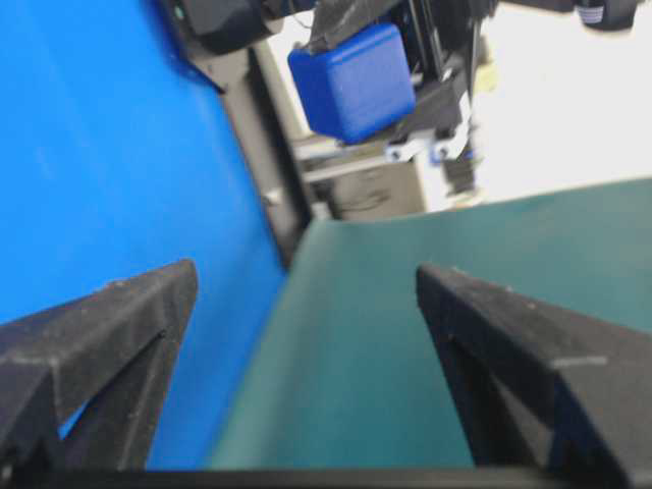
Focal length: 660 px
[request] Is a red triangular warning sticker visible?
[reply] no
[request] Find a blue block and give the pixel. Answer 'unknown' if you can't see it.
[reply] <351, 82>
